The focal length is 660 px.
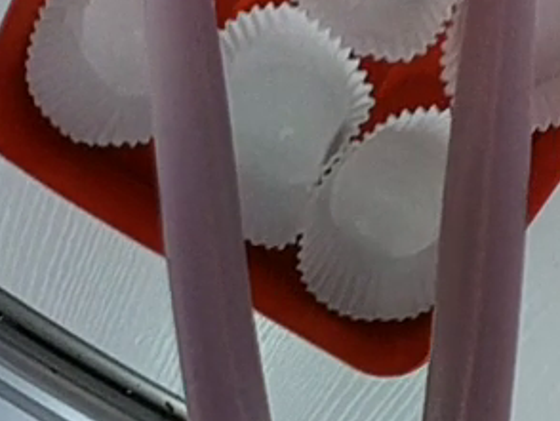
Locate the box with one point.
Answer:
[370,345]

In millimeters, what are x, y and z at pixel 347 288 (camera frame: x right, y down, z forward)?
(25, 29, 245)

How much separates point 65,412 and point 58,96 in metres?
0.15

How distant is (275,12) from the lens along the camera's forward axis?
226 mm

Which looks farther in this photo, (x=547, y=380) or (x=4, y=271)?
(x=4, y=271)

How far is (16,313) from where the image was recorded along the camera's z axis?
304 mm

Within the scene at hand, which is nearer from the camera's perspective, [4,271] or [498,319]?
[498,319]

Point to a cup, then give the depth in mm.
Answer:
[292,90], 237 mm

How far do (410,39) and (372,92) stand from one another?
0.080ft

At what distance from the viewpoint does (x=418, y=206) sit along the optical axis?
24.2 cm

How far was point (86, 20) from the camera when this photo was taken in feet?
0.77

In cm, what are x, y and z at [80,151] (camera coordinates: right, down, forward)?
(-7.7, -2.3, 24.4)

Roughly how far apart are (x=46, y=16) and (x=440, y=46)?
0.469 feet

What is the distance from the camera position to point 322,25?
224 mm

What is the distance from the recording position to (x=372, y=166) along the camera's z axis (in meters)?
0.24

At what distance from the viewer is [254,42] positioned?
23.2cm

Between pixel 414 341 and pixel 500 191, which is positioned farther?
pixel 414 341

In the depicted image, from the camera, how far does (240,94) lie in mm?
242

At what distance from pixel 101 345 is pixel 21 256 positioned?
0.185ft
